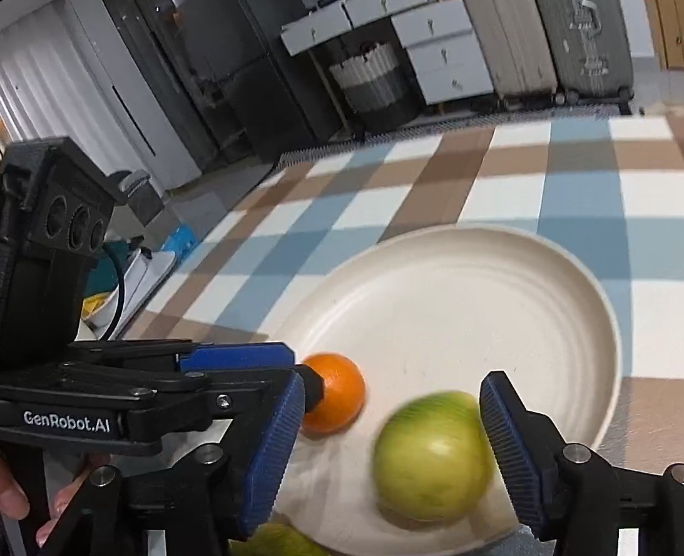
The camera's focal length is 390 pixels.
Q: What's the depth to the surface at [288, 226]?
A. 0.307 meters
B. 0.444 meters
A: B
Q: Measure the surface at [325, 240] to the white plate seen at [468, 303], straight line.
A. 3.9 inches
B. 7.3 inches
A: B
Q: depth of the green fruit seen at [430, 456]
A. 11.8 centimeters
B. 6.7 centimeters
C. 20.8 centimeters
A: A
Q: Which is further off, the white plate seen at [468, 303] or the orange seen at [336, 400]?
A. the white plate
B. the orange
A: A
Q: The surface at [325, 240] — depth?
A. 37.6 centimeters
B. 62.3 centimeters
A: A
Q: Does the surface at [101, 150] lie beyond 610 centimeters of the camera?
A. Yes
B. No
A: B
